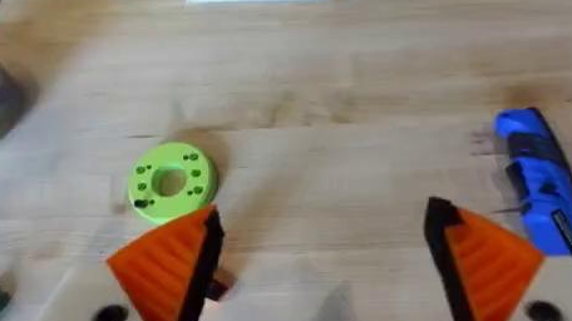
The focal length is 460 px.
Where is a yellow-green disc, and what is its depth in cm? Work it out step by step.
Location: (173, 176)
Endpoints: (129, 198), (211, 163)
Apparent span = sqrt((211 - 129)^2 + (198 - 163)^2) = 89 px
Actual span: about 9.2 cm
Distance from the camera = focal length * actual span / apparent span = 460 * 9.2 / 89 = 47.6 cm
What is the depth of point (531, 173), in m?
0.42
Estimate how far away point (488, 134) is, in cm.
47.8
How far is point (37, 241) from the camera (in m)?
0.49
